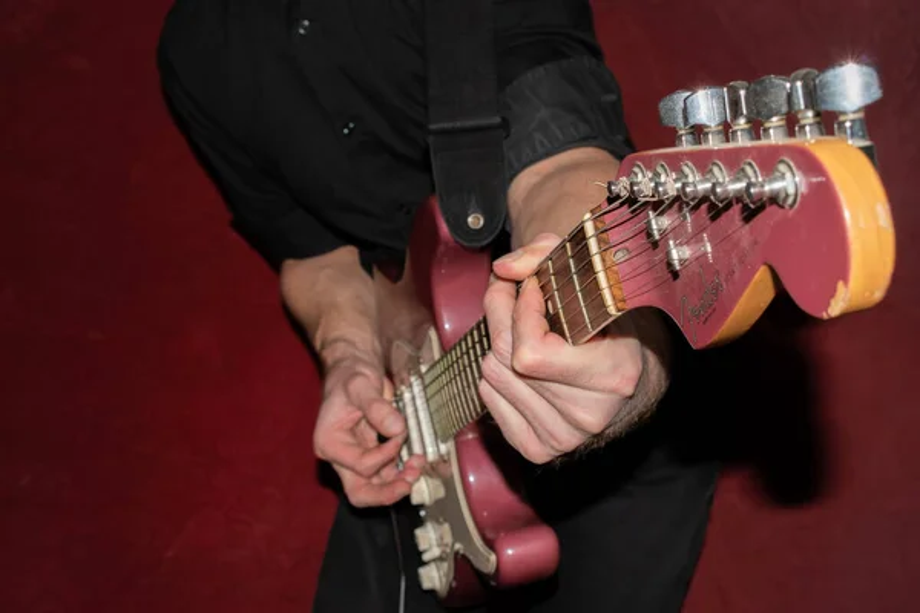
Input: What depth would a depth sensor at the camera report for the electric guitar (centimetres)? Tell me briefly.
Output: The electric guitar sits 111.3cm from the camera.
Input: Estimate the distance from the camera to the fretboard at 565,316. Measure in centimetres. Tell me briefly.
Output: Measured from the camera, the fretboard at 565,316 is 123.2cm away.
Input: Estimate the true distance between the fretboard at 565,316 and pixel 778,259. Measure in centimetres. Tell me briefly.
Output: The distance from the fretboard at 565,316 to pixel 778,259 is 29.0cm.
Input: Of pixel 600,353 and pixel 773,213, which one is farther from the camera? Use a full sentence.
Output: Between pixel 773,213 and pixel 600,353, the more distant from the lens is pixel 600,353.
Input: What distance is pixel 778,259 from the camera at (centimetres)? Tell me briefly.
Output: In this image, the depth of pixel 778,259 is roughly 97.7cm.
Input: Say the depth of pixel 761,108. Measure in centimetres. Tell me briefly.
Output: The camera is separated from pixel 761,108 by 97.4cm.
